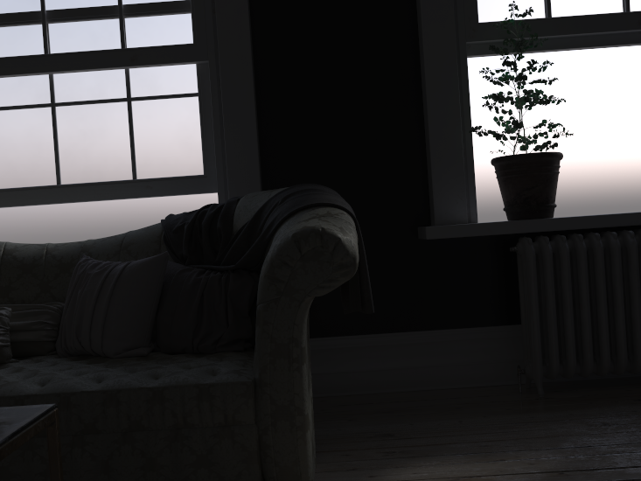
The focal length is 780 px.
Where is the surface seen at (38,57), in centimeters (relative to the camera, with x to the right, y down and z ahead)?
(-155, -101, 423)

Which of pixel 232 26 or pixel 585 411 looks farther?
pixel 232 26

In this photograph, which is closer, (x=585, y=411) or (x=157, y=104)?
(x=585, y=411)

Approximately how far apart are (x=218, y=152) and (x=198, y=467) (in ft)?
6.64

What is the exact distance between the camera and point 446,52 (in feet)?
13.9

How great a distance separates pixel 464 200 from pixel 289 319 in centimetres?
185

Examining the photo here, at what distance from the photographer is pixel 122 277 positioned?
10.9 feet

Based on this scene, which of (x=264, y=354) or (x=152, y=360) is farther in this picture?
(x=152, y=360)

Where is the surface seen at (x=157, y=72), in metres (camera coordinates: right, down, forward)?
(-0.91, -0.94, 4.31)

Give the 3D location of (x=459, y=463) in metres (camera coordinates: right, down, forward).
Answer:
(0.53, 0.86, 3.00)

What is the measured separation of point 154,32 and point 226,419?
243 centimetres

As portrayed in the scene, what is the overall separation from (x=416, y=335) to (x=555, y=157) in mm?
1218

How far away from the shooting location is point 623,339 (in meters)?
4.00

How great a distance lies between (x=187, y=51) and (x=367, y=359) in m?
1.97

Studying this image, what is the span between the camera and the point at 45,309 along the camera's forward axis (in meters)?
3.52

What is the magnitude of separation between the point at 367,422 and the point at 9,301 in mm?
1793

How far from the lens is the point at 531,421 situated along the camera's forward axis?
3.55m

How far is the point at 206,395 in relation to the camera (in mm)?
2700

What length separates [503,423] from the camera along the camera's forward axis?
3.53m

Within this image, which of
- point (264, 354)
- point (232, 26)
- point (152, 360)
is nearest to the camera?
point (264, 354)

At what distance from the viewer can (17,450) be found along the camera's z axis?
271 centimetres

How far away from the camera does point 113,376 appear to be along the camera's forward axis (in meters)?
2.82

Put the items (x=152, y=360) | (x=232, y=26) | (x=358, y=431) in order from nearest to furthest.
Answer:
(x=152, y=360) → (x=358, y=431) → (x=232, y=26)
